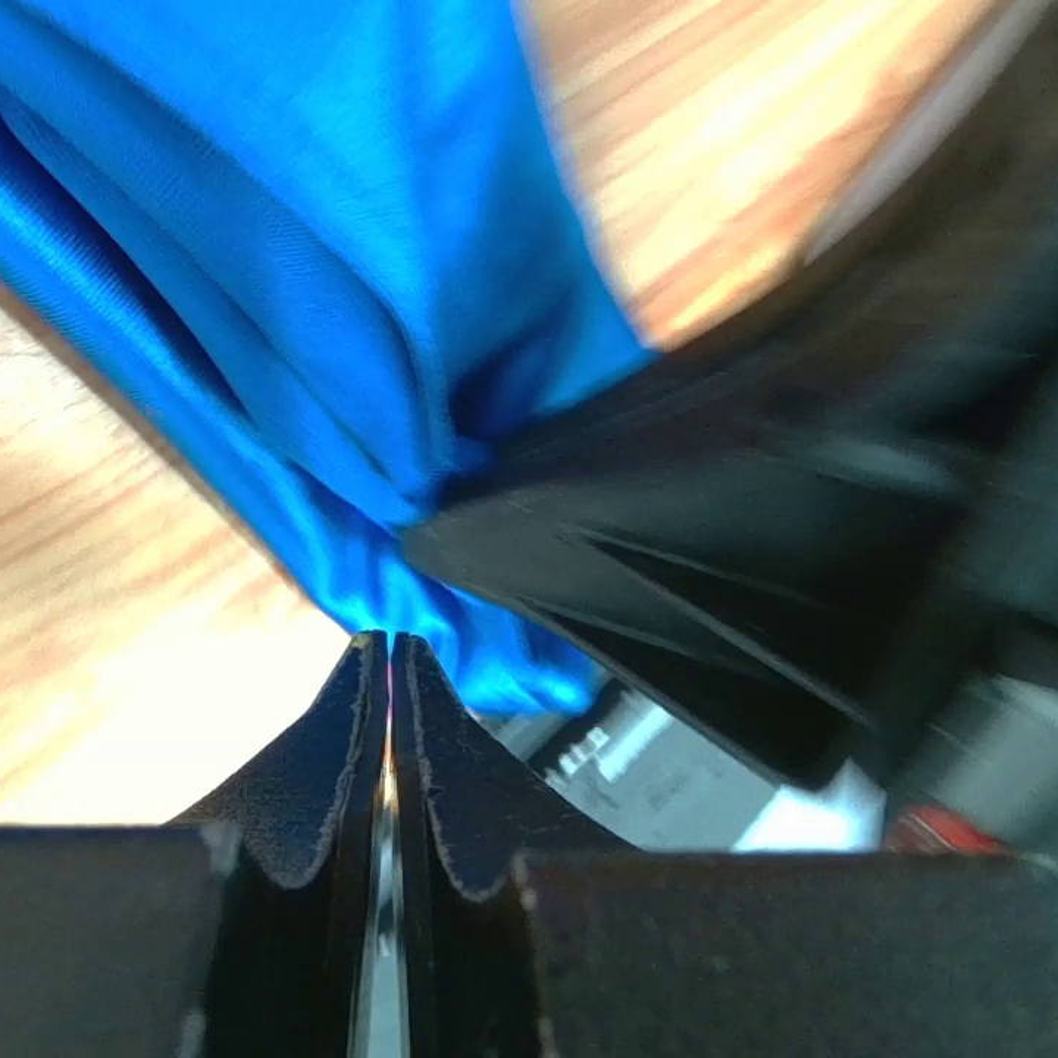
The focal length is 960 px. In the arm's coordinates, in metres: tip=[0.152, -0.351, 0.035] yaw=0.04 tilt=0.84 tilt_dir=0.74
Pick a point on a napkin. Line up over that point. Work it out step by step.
Napkin: at (324, 331)
Going straight down, the gripper lands at: (292, 603)
Error right in the image ≈ -0.008 m (measured parallel to the ground, though from here the point appears right of the landing spot)
Error up in the image ≈ 0.051 m
Image right, in the arm's axes = (cos(yaw), sin(yaw)) = (cos(0.04), sin(0.04)) = (0.999, 0.040)
Image up, in the arm's axes = (-sin(yaw), cos(yaw)) = (-0.040, 0.999)
Move = error right × image right + error up × image up = -0.008 × (0.999, 0.040) + 0.051 × (-0.040, 0.999) = (-0.010, 0.051) m
Target = tip + move = (0.152, -0.351) + (-0.010, 0.051) = (0.142, -0.300) m
Length of the move = √((-0.010)² + 0.051²) = 0.052 m
Lined up already (within 0.02 m)? 0.052 ≥ 0.02, so no
